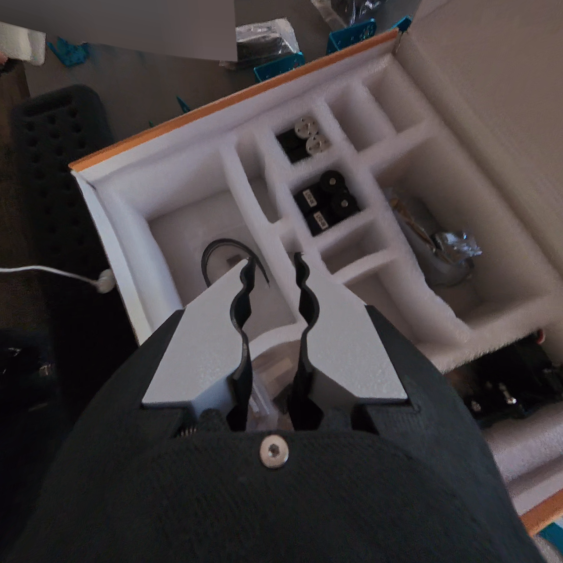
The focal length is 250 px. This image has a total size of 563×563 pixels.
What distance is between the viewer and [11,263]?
984 millimetres

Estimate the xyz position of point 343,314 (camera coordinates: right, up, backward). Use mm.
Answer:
(23, -12, -92)

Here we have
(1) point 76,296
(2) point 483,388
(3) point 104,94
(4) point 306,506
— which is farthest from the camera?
(3) point 104,94

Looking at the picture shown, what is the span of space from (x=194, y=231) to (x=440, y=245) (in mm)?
217

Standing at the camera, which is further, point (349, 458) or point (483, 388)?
point (483, 388)

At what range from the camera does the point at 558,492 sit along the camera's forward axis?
14.4cm

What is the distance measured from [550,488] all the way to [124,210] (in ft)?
1.103

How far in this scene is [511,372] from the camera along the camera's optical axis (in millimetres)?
184

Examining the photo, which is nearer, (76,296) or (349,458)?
(349,458)

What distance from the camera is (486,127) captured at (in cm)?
18.6

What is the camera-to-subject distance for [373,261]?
0.182m

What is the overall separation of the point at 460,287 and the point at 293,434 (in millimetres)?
242

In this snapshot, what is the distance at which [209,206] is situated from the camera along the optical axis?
0.829ft

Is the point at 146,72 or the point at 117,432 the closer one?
the point at 117,432

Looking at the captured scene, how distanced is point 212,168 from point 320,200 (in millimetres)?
101

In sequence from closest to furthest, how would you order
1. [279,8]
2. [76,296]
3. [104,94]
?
[76,296], [104,94], [279,8]

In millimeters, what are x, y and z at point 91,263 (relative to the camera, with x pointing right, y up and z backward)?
(-182, 17, -233)

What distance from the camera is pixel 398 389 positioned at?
66mm

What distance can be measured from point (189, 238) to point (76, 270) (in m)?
0.109

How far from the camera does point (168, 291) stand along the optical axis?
19.8 centimetres

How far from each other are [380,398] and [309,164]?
18.3 cm

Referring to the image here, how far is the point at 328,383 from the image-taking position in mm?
68

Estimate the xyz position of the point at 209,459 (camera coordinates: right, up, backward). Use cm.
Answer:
(-1.4, -3.5, -4.9)
